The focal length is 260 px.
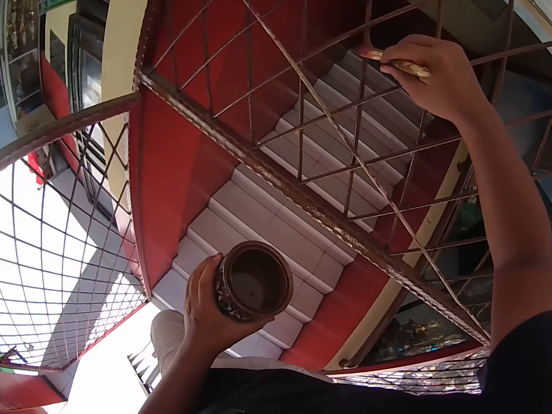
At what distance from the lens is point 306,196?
0.551 meters

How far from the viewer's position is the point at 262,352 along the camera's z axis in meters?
2.066

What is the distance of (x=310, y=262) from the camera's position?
2.413 m

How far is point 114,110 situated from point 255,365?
70.1cm

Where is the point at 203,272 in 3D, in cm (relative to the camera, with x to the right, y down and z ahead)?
(-9.6, 8.6, 32.8)

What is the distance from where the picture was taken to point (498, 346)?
0.583 ft

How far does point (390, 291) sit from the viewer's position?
1292 millimetres

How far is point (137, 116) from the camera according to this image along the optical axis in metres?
0.617

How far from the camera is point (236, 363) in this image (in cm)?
51.7

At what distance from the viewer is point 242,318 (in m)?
0.326

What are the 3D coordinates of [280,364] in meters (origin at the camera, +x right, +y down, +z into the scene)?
(0.002, 0.372, 0.539)

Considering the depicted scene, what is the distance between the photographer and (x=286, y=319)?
2241mm

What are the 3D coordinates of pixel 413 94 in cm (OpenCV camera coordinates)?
(14.9, -12.4, 24.0)
